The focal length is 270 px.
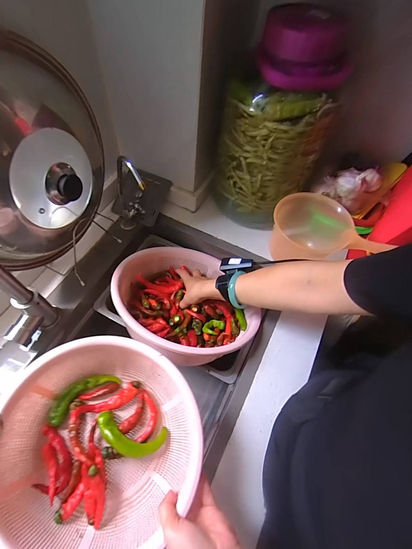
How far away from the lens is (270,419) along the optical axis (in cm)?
45.4

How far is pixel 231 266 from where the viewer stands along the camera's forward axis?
1.779 ft

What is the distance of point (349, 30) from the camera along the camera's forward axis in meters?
0.454

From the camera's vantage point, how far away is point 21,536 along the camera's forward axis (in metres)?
0.281

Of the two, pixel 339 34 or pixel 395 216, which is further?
pixel 395 216

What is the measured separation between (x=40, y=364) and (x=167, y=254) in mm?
384

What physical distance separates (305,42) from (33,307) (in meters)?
0.596

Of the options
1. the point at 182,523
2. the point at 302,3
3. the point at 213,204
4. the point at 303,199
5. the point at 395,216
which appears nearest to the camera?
the point at 182,523

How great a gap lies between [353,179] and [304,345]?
0.357 meters

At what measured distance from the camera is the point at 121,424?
15.88 inches

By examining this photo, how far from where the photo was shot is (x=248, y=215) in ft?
2.135

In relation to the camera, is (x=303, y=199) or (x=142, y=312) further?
(x=303, y=199)

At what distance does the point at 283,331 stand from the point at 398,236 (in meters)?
0.273

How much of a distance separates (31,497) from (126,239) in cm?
49.9

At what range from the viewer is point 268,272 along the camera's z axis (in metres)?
0.450

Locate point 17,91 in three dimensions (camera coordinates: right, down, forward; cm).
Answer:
(-28.3, -27.1, 39.6)

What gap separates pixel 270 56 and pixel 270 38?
21 mm

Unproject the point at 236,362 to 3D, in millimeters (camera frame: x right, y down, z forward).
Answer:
(63, 190, 556)

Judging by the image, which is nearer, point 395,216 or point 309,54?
point 309,54

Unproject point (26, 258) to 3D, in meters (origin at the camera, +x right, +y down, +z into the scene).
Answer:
(-0.331, -0.027, 0.466)

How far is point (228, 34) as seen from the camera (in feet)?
1.721

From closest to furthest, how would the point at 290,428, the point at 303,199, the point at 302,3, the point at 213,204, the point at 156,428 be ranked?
the point at 290,428 < the point at 156,428 < the point at 302,3 < the point at 303,199 < the point at 213,204

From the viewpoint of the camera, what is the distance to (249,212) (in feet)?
2.115
